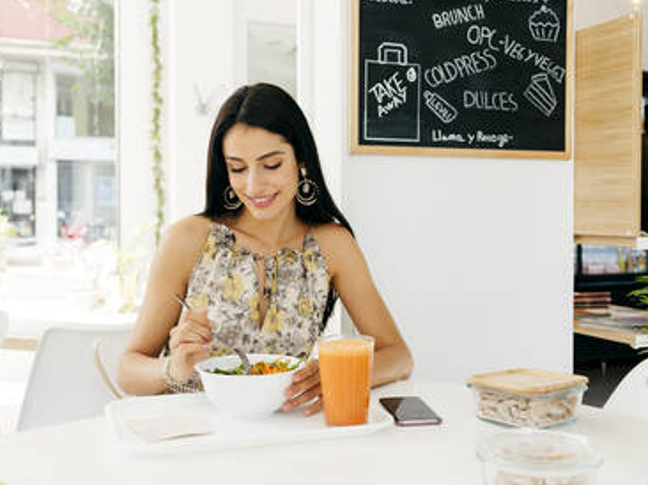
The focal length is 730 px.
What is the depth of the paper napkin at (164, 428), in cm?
114.4
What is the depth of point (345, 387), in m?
1.22
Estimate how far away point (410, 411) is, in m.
1.26
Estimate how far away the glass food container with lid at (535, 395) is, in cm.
120.6
